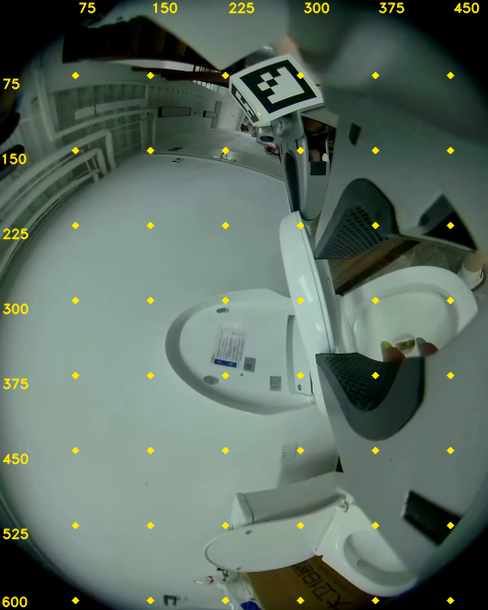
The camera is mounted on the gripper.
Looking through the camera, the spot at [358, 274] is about 28.7 inches away.
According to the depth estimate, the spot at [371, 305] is 16.2 inches from the camera.
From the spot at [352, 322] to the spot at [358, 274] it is 18.7 inches.
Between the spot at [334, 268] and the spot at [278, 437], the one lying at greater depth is the spot at [334, 268].
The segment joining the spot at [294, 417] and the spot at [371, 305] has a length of 22.5 inches.
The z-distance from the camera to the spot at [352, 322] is 18.0 inches.
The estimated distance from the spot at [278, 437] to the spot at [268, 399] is 11.5 inches.
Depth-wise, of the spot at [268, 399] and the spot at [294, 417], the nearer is the spot at [268, 399].
